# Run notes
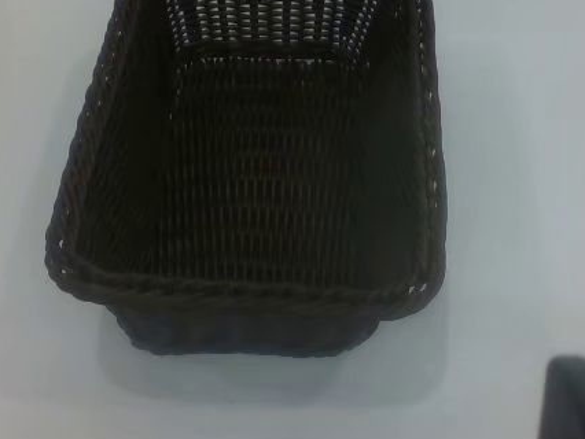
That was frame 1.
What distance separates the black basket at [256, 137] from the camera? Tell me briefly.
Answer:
57.2 cm or so.
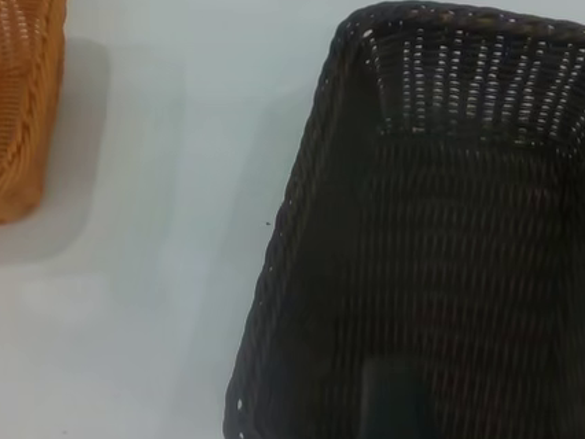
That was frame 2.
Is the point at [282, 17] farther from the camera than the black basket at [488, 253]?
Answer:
Yes
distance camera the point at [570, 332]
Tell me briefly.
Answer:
About 49.1 cm from the camera.
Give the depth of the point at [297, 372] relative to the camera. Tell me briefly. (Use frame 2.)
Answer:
About 45.5 cm from the camera.
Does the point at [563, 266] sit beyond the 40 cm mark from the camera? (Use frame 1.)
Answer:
Yes
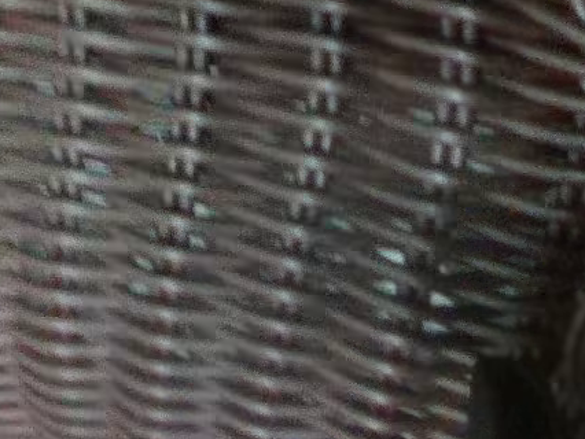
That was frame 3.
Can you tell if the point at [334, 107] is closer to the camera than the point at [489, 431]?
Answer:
No
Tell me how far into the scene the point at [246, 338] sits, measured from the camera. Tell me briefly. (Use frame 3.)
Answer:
Approximately 15.9 cm.
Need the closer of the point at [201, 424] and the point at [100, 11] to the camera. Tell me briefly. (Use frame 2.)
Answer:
The point at [201, 424] is in front.
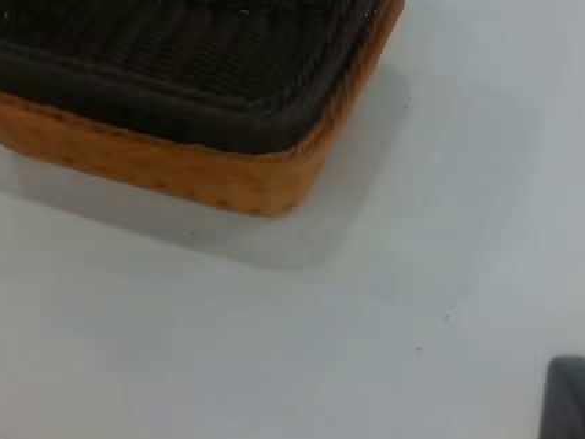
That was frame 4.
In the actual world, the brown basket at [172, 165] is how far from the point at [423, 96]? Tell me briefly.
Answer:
About 21.1 cm.
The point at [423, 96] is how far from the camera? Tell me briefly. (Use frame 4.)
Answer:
Depth: 60.9 cm.
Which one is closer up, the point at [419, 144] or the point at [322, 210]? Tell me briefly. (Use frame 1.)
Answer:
The point at [419, 144], by the look of it.
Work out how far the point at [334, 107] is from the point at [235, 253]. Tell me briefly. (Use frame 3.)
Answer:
Roughly 3.3 cm in a straight line.
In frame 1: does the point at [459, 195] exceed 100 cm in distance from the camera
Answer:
No
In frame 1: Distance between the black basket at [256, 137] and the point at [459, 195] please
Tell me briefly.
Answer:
roughly 14.2 cm
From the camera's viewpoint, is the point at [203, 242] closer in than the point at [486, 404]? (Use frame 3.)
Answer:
No
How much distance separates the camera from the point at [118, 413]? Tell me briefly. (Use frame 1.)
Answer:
Looks like 45.7 cm.
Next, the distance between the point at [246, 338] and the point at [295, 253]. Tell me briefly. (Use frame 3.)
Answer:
About 2.0 cm, straight-line.
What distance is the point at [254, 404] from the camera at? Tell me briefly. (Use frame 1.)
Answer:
The point at [254, 404] sits about 46.1 cm away.
